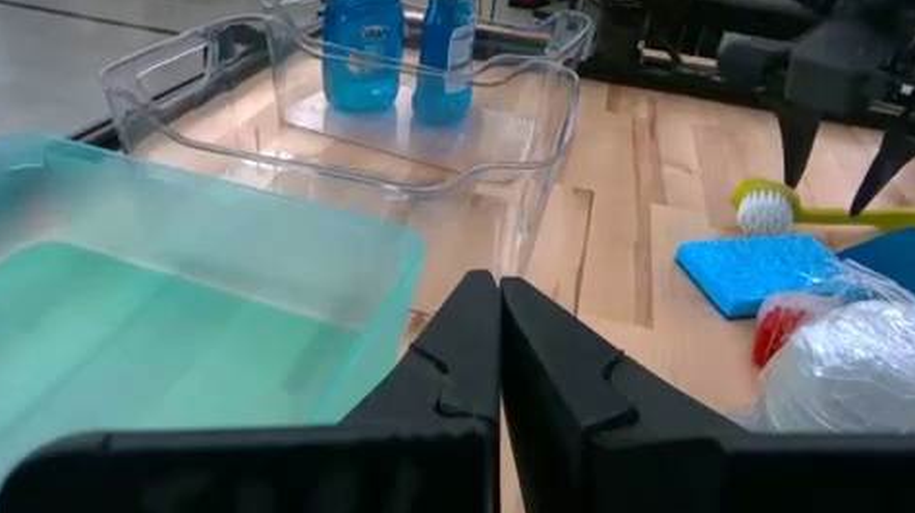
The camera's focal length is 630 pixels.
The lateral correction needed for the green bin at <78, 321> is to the left.
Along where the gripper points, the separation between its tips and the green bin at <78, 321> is 7.4 in.
